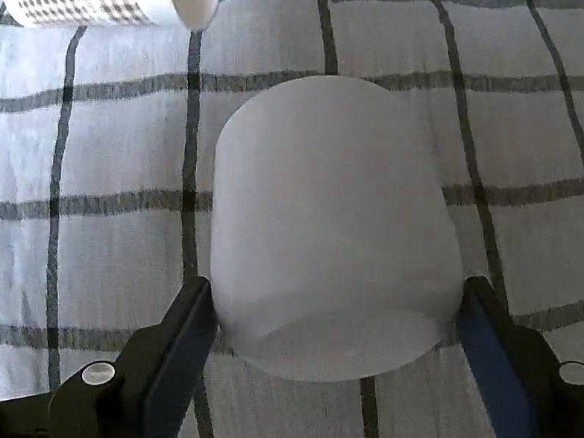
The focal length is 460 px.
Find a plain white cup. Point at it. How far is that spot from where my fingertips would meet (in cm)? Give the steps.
Where the fingertips would meet: at (335, 286), depth ≈ 13.1 cm
Plain white cup: at (334, 274), depth ≈ 9.3 cm
Forward = object depth - fingertip depth = 9.3 - 13.1 = -3.8 cm
Right of the fingertips ≈ 0.0 cm
Down from the fingertips ≈ -1.3 cm
Total distance = √(forward² + right² + down²) = √((-3.8)² + 0.0² + (-1.3)²) = 4.0 cm
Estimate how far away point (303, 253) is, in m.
0.10
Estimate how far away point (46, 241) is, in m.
0.16
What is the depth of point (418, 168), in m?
0.12
